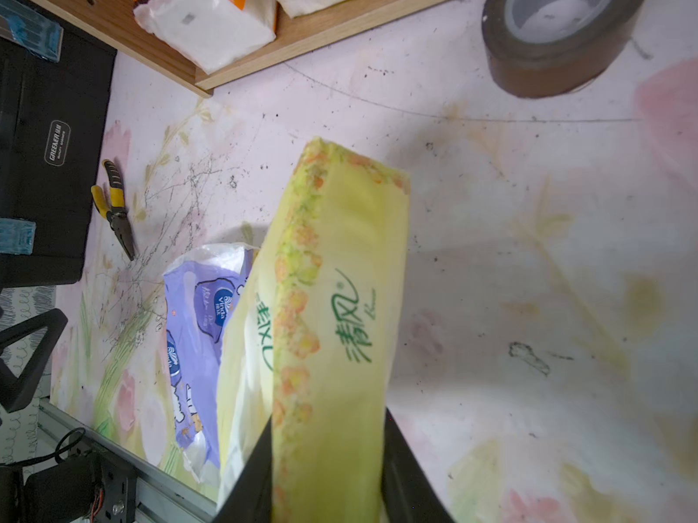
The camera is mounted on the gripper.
- please estimate depth for the spot at pixel [21, 24]
Report lengths in m. Round it.
- 0.33 meters
- For this image, determine the depth of the spot at pixel [225, 307]. Report lengths in m. Round it.
- 0.20 meters
- Compute the depth of the spot at pixel [8, 191] in camera coordinates. Report lengths in m. Round it.
- 0.36 meters
- Which has the larger distance to the camera, the spot at pixel [621, 123] or the spot at pixel [180, 18]?
- The spot at pixel [180, 18]
